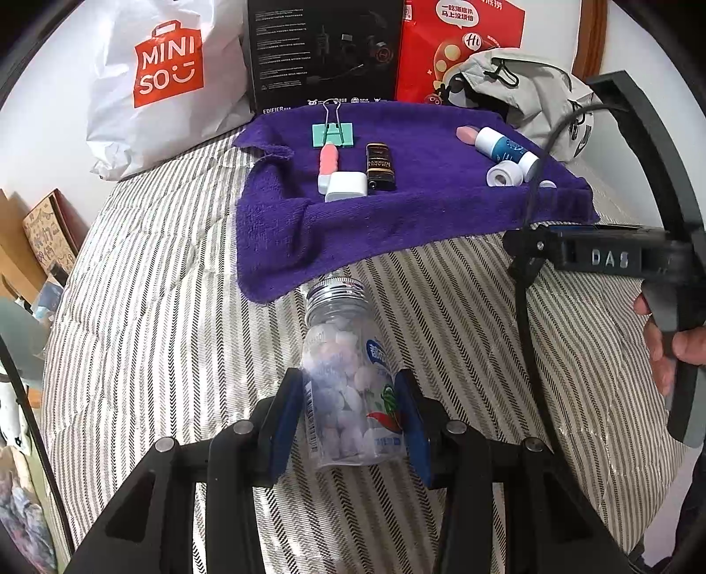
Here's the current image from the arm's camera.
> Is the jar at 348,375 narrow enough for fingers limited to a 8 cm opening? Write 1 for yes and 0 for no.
1
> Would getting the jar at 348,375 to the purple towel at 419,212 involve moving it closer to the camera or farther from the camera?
farther
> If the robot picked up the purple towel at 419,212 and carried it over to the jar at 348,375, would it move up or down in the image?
down
